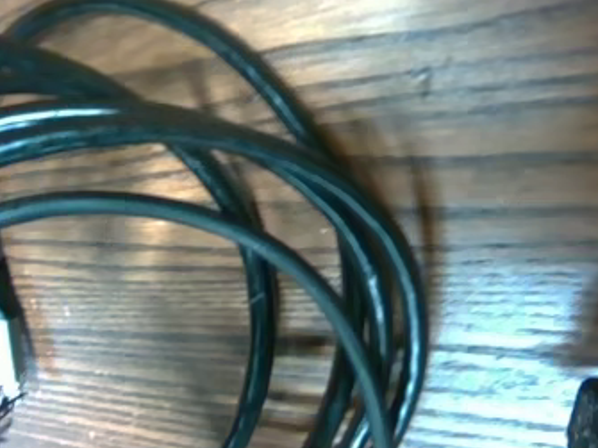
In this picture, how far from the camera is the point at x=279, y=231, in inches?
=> Around 4.9 inches.
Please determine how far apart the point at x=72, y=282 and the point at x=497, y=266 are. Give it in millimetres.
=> Approximately 111 millimetres.
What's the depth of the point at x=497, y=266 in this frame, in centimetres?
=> Its depth is about 10.9 centimetres.
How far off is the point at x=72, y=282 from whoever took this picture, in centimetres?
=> It's 15.9 centimetres away.
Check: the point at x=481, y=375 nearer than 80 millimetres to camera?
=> no
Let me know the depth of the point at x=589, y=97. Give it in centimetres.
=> Roughly 9.2 centimetres from the viewpoint.
